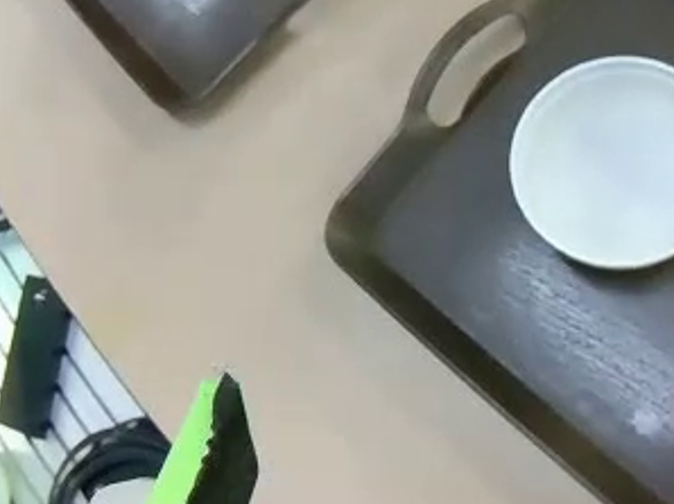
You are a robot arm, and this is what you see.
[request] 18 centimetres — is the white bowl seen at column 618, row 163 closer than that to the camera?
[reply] nope
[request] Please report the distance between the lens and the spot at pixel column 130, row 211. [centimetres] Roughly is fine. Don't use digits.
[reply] fifty-eight centimetres
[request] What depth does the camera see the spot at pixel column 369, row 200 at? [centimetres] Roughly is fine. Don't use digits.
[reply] forty-nine centimetres
